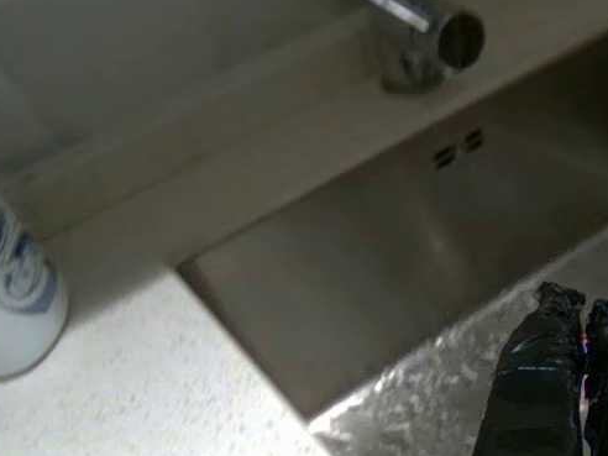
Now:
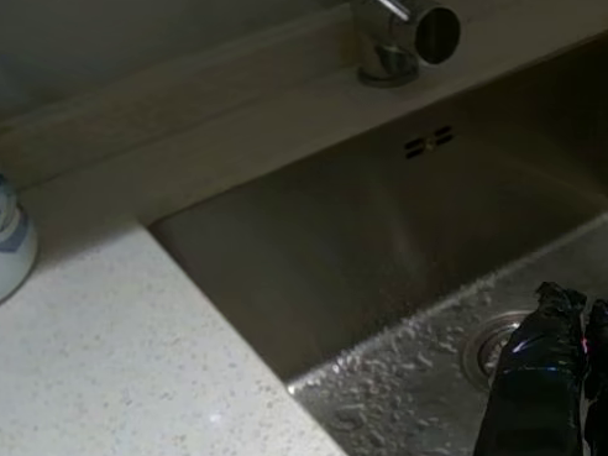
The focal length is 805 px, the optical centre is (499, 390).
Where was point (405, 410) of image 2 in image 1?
[452, 428]
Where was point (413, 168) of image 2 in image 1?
[444, 178]
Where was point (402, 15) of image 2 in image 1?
[422, 26]
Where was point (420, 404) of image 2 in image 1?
[466, 420]
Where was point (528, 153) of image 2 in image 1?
[563, 149]
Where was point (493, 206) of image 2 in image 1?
[530, 207]
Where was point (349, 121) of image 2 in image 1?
[374, 137]
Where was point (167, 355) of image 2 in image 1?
[203, 415]
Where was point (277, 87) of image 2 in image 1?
[298, 104]
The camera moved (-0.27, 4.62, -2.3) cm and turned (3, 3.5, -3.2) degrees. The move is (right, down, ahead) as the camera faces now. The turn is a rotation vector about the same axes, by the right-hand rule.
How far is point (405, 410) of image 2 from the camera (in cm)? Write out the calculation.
Same point in image 1: (452, 428)
Lens distortion: small
Corrected for the turn = (452, 428) rotated by (-3, -3.5, 3.2) degrees = (399, 467)
Disparity in y = 467 - 410 = 57 px
Pixels from centre = 467 - 390 = 77 px
Depth = (focal length * move down - pixels from centre * move ahead) / disparity = (805 * 4.62 - 77 * (-2.3)) / 57 = (3719.1 - (-177.1)) / 57 = 3896.2 / 57 = 68.4 cm
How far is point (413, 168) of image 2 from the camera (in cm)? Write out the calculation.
Same point in image 1: (444, 178)
Lens distortion: small
Corrected for the turn = (444, 178) rotated by (-3, -3.5, 3.2) degrees = (406, 217)
Disparity in y = 217 - 168 = 49 px
Pixels from centre = 217 - 390 = -173 px
Depth = (focal length * move down - pixels from centre * move ahead) / disparity = (805 * 4.62 - (-173) * (-2.3)) / 49 = (3719.1 - 397.9) / 49 = 3321.2 / 49 = 67.8 cm
